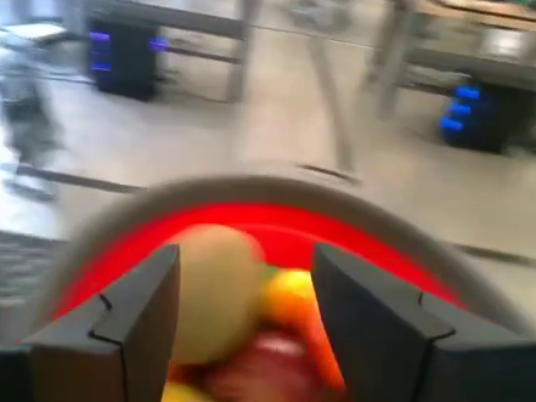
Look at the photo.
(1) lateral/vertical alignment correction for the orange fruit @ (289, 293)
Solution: 0.022 metres to the right; 0.047 metres down
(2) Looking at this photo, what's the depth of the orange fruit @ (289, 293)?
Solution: 0.171 metres
